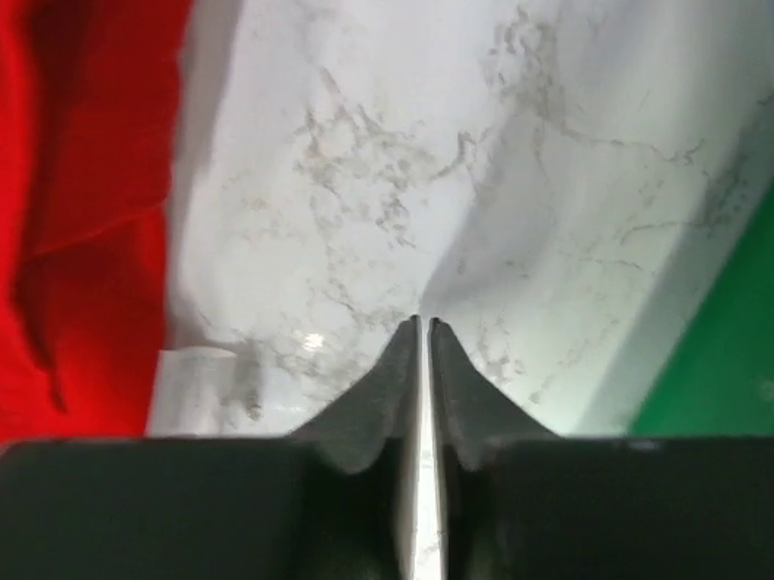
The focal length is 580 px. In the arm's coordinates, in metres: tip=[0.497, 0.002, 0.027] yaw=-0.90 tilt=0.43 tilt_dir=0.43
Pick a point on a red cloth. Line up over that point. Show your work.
Red cloth: at (60, 293)
Spot straight below the gripper: (419, 311)
Offset right in the picture ≈ -0.080 m
Offset up in the picture ≈ 0.023 m
Picture right, in the arm's axes = (cos(yaw), sin(yaw)) = (cos(-0.90), sin(-0.90)) = (0.622, -0.783)
Picture up, in the arm's axes = (-sin(yaw), cos(yaw)) = (0.783, 0.622)
Move = offset right · picture right + offset up · picture up = -0.080 · (0.622, -0.783) + 0.023 · (0.783, 0.622) = (-0.032, 0.077) m
Target = tip + move = (0.497, 0.002) + (-0.032, 0.077) = (0.465, 0.079) m
Distance to move = √((-0.032)² + 0.077²) = 0.083 m
Lined up before the move (within 0.02 m)? 0.083 ≥ 0.02, so no
